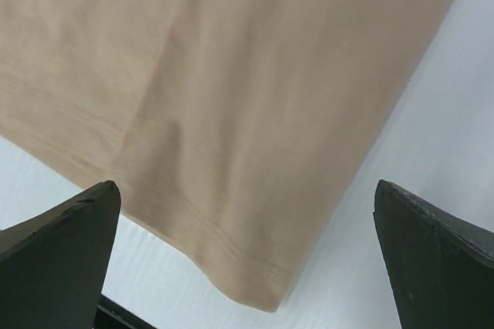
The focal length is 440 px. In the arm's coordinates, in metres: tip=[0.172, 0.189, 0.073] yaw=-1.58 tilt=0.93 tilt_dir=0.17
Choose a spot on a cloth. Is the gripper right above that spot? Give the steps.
Cloth: at (189, 35)
Going straight down, the gripper lands at: (278, 179)
Error right in the picture ≈ -0.044 m
Error up in the picture ≈ 0.072 m
Picture right, in the arm's axes = (cos(yaw), sin(yaw)) = (cos(-1.58), sin(-1.58)) = (-0.009, -1.000)
Picture up, in the arm's axes = (-sin(yaw), cos(yaw)) = (1.000, -0.009)
Move = error right * picture right + error up * picture up = -0.044 * (-0.009, -1.000) + 0.072 * (1.000, -0.009) = (0.072, 0.043) m
Goal = tip + move = (0.172, 0.189) + (0.072, 0.043) = (0.244, 0.232) m
Distance to move = sqrt(0.072^2 + 0.043^2) = 0.084 m
Lined up (within 0.02 m)? 0.084 >= 0.02, so no
